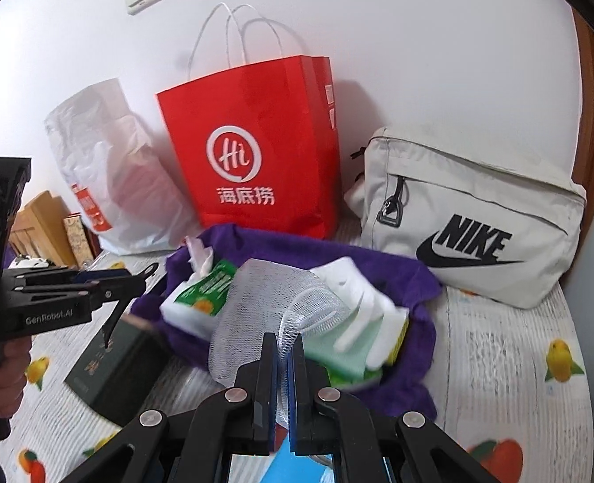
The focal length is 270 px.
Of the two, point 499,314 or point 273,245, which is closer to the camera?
point 499,314

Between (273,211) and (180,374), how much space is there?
0.825 feet

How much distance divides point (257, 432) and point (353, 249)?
1.015 feet

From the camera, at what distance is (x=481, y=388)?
0.20 m

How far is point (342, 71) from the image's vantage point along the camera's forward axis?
0.36 m

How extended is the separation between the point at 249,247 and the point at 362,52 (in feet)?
1.17

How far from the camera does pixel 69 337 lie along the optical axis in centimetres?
31.6

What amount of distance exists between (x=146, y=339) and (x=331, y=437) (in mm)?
257

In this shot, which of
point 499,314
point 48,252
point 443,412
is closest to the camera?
point 443,412

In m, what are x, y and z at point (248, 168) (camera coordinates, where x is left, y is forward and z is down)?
(0.065, 0.359, -0.100)

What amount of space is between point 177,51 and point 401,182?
17.83 inches

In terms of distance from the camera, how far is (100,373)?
20.0 centimetres

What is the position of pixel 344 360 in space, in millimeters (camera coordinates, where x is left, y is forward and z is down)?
(-44, 221, 104)

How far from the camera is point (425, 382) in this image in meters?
0.22

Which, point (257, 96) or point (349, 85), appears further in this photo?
point (349, 85)

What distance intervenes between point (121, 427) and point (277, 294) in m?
0.25

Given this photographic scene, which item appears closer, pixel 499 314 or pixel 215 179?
pixel 499 314

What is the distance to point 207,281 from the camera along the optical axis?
0.32 m

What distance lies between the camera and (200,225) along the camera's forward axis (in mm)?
493

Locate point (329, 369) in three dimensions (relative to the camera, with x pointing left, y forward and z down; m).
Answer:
(-0.031, 0.225, 0.115)

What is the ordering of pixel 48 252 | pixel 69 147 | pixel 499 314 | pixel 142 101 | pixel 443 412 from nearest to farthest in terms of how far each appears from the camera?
pixel 443 412 < pixel 499 314 < pixel 69 147 < pixel 142 101 < pixel 48 252

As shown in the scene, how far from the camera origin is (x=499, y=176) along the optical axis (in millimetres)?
256

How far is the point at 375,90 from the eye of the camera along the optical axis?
0.37m
